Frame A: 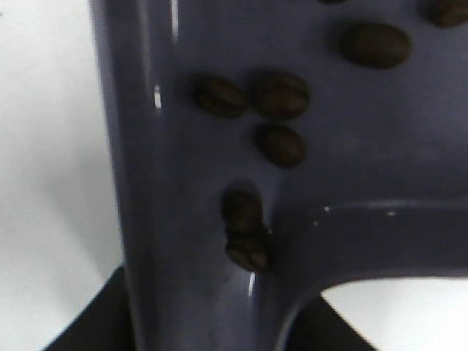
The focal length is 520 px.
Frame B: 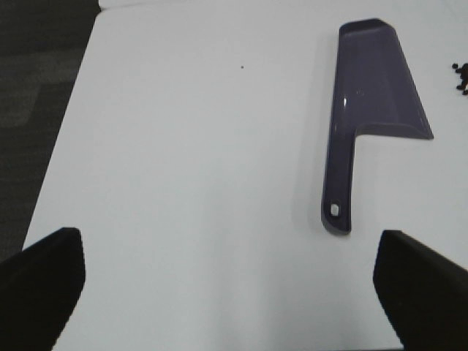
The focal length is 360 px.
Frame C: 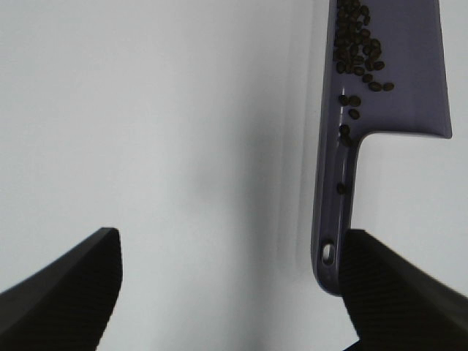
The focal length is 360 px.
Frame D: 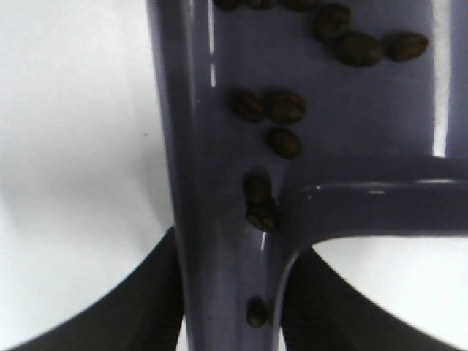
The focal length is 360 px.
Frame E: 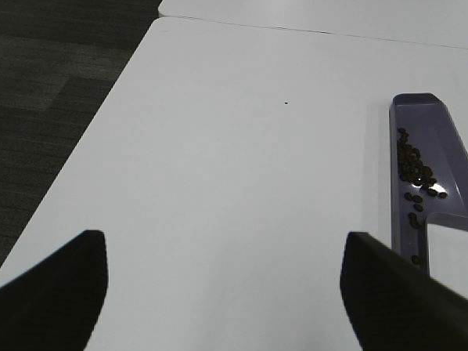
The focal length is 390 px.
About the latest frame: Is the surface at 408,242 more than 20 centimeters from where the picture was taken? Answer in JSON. {"result": true}
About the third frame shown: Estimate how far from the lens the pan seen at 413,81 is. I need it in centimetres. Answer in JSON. {"result_cm": 33}
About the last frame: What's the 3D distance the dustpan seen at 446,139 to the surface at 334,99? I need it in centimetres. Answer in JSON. {"result_cm": 15}
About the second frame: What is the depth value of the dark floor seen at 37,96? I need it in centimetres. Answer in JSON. {"result_cm": 166}
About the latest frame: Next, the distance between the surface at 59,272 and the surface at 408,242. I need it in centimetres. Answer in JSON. {"result_cm": 40}
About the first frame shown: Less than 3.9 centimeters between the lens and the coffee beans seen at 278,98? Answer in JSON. {"result": false}
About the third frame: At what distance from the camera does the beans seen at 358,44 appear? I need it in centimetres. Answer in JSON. {"result_cm": 33}
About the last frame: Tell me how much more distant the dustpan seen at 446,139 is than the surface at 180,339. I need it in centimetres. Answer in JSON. {"result_cm": 16}
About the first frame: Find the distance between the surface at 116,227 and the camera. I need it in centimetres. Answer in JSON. {"result_cm": 11}
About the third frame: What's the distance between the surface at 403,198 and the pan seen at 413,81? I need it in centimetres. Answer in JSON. {"result_cm": 11}
